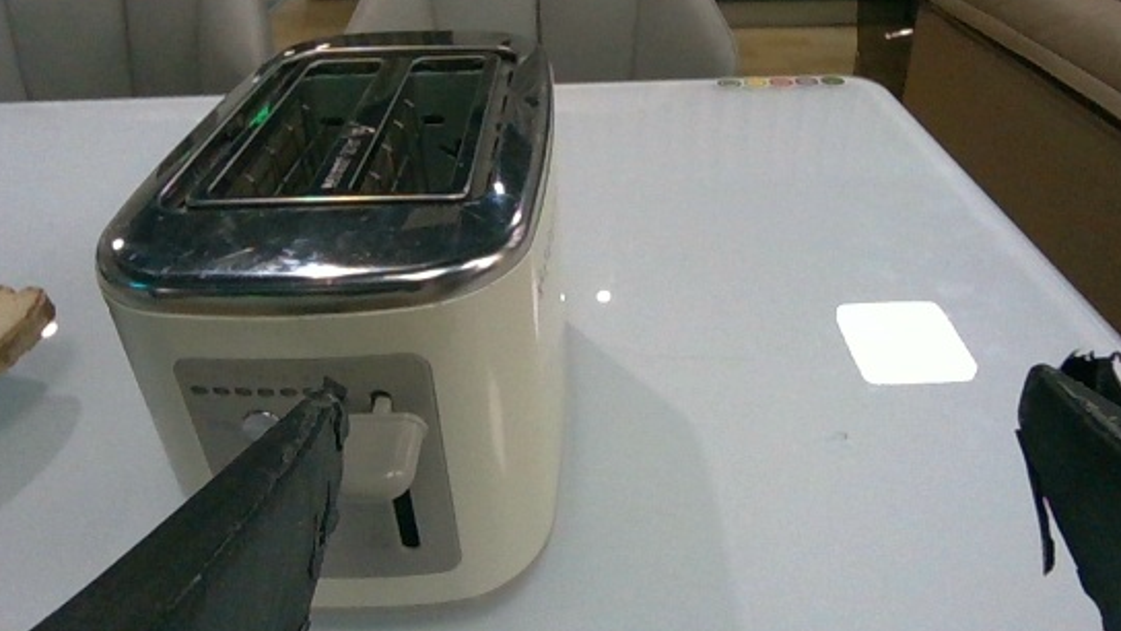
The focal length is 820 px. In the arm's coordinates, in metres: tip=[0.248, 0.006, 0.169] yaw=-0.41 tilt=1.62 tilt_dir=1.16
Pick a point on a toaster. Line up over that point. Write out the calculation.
Toaster: at (345, 306)
Where the gripper would land: below the image
Error right in the image: about -0.084 m
Error up in the image: about 0.129 m
Image right, in the arm's axes = (cos(yaw), sin(yaw)) = (cos(-0.41), sin(-0.41)) = (0.917, -0.399)
Image up, in the arm's axes = (-sin(yaw), cos(yaw)) = (0.399, 0.917)
Move = error right * image right + error up * image up = -0.084 * (0.917, -0.399) + 0.129 * (0.399, 0.917) = (-0.026, 0.152) m
Goal = tip + move = (0.248, 0.006) + (-0.026, 0.152) = (0.222, 0.158) m
Length of the move = sqrt((-0.026)^2 + 0.152^2) = 0.154 m
Lined up before moving (within 0.02 m)? 0.154 >= 0.02, so no
